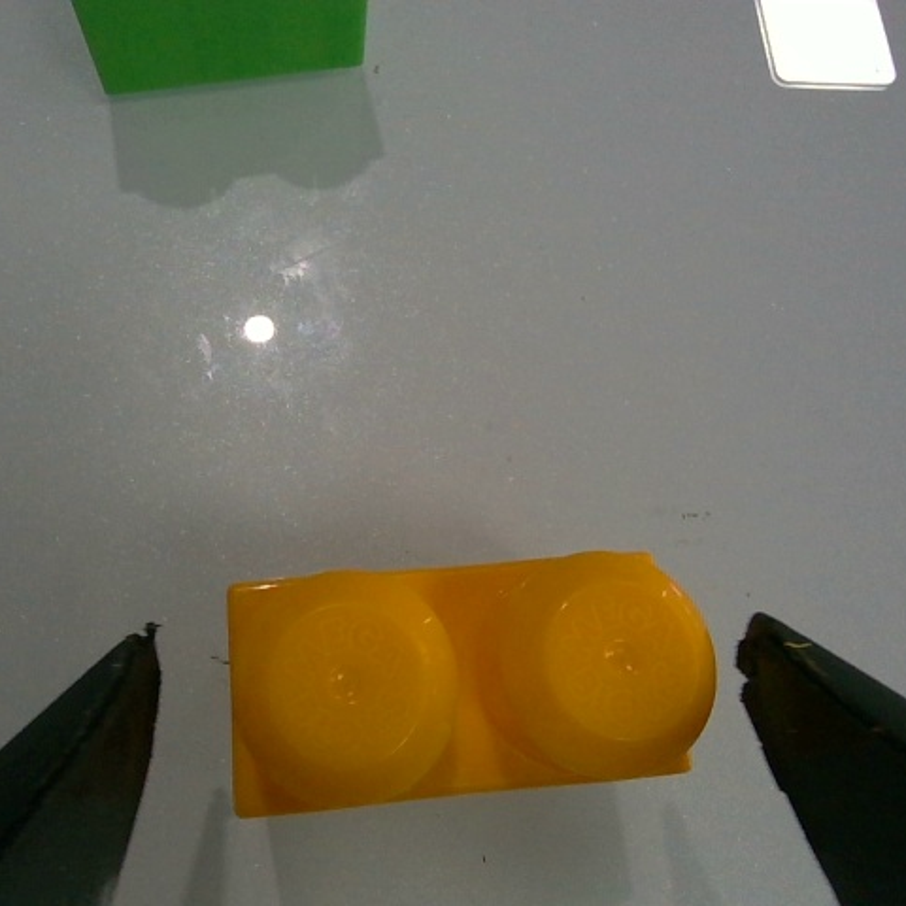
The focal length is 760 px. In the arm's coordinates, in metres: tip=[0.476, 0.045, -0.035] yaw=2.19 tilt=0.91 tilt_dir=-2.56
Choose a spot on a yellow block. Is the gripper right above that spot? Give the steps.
Yellow block: pixel (387, 687)
Where the gripper would land: (427, 622)
Error right in the image ≈ -0.007 m
Error up in the image ≈ -0.010 m
Image right, in the arm's axes = (cos(yaw), sin(yaw)) = (cos(2.19), sin(2.19)) = (-0.580, 0.814)
Image up, in the arm's axes = (-sin(yaw), cos(yaw)) = (-0.814, -0.580)
Move = error right × image right + error up × image up = -0.007 × (-0.580, 0.814) + (-0.010) × (-0.814, -0.580) = (0.012, 0.000) m
Target = tip + move = (0.476, 0.045) + (0.012, 0.000) = (0.488, 0.045) m
Length of the move = √(0.012² + 0.000²) = 0.012 m
Lined up (within 0.02 m)? 0.012 < 0.02, so yes
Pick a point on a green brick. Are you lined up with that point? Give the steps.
Green brick: pixel (148, 46)
Where the gripper would land: (427, 622)
Error right in the image ≈ -0.058 m
Error up in the image ≈ 0.131 m
Image right, in the arm's axes = (cos(yaw), sin(yaw)) = (cos(2.19), sin(2.19)) = (-0.580, 0.814)
Image up, in the arm's axes = (-sin(yaw), cos(yaw)) = (-0.814, -0.580)
Move = error right × image right + error up × image up = -0.058 × (-0.580, 0.814) + 0.131 × (-0.814, -0.580) = (-0.073, -0.123) m
Target = tip + move = (0.476, 0.045) + (-0.073, -0.123) = (0.403, -0.078) m
Length of the move = √((-0.073)² + (-0.123)²) = 0.143 m
Lined up (within 0.02 m)? 0.143 ≥ 0.02, so no
